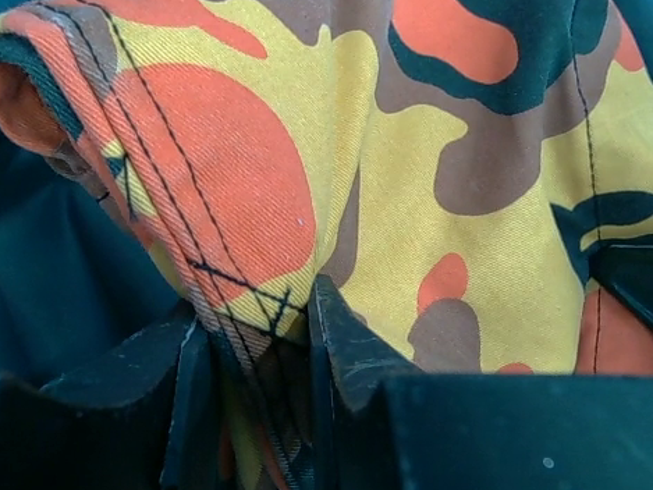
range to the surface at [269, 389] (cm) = 12
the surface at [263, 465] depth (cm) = 12
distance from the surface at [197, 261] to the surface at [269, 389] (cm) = 3
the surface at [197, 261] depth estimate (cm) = 11
